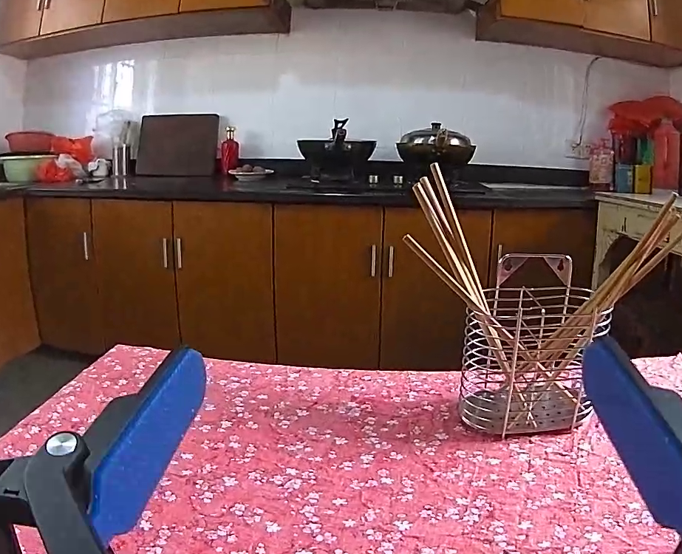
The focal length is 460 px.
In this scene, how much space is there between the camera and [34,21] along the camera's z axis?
1524 mm

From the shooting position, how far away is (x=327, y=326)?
156.5 centimetres

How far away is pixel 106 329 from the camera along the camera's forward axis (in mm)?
1633

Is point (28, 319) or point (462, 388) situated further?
point (28, 319)

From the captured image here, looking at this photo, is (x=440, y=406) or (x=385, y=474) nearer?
(x=385, y=474)

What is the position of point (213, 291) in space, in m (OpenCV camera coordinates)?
(-0.444, 0.057, 1.554)

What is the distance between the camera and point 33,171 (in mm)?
1729

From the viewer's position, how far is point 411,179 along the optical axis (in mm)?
1658

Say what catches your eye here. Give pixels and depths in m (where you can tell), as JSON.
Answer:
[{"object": "wire metal utensil holder", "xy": [527, 363]}, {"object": "red floral cloth", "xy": [338, 532], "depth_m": 0.285}]

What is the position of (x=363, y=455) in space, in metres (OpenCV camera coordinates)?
(0.016, 0.157, 0.378)

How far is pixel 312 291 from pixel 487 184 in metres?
0.912

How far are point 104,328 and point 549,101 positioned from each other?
2.150 m

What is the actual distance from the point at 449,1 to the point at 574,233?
1088 mm

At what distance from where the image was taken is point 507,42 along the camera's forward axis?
174.1 centimetres

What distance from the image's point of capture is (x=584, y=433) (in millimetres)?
377

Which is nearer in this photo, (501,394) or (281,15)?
(501,394)

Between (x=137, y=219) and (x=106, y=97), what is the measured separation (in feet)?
3.027

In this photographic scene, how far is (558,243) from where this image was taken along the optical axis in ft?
4.731
